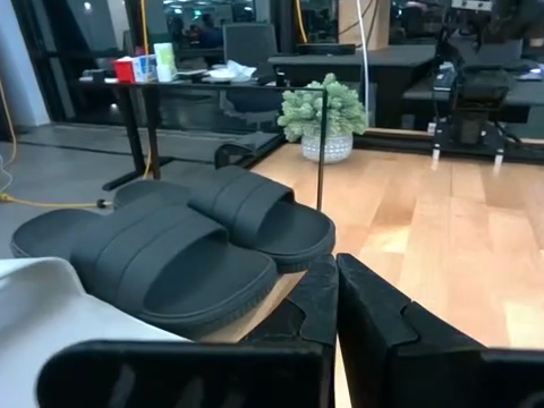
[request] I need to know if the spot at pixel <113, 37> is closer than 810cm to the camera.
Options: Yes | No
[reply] Yes
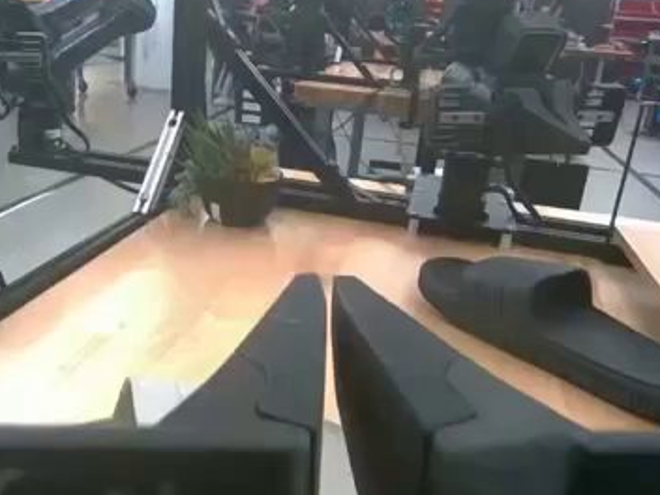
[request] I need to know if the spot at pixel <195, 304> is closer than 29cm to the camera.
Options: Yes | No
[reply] No
